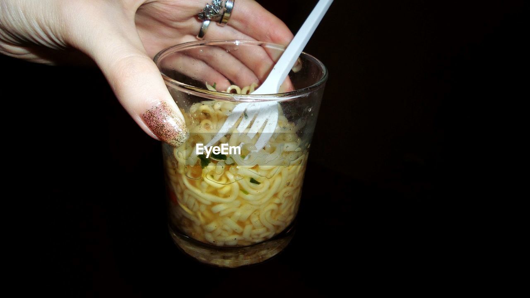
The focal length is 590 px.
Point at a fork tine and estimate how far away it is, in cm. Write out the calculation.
Pixel: (268, 126)
Opposite edges: (257, 151), (275, 103)
Span in the image = √((275 − 257)² + (151 − 103)²) = 51 px
True span ≈ 2.4 cm
Depth = focal length × true span ÷ span in the image = 590 × 2.4 ÷ 51 = 27.8 cm
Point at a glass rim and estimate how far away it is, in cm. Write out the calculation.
Pixel: (237, 96)
Opposite edges: (155, 63), (325, 82)
Span in the image = √((325 − 155)² + (82 − 63)²) = 171 px
True span ≈ 7.7 cm
Depth = focal length × true span ÷ span in the image = 590 × 7.7 ÷ 171 = 26.6 cm
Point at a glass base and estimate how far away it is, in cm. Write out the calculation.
Pixel: (234, 252)
Opposite edges: (179, 247), (287, 245)
Span in the image = √((287 − 179)² + (247 − 245)²) = 108 px
True span ≈ 5.6 cm
Depth = focal length × true span ÷ span in the image = 590 × 5.6 ÷ 108 = 30.6 cm
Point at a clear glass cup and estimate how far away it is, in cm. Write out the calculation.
Pixel: (250, 175)
Opposite edges: (231, 266), (244, 42)
Span in the image = √((244 − 231)² + (266 − 42)²) = 224 px
True span ≈ 11.0 cm
Depth = focal length × true span ÷ span in the image = 590 × 11.0 ÷ 224 = 29.0 cm
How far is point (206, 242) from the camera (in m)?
0.296
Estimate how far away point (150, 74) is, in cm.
25.2
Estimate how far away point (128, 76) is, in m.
0.252
